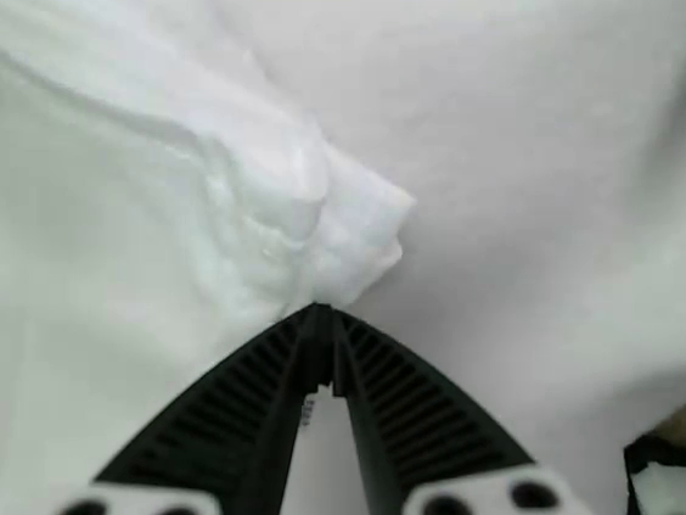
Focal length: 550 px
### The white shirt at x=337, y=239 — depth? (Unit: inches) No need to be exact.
5

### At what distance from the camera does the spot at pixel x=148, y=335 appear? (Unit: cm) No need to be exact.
16

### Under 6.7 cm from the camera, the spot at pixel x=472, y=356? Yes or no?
No

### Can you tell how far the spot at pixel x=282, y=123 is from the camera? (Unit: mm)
129

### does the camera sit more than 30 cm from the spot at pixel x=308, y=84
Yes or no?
No

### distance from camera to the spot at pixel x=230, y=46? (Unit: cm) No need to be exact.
12

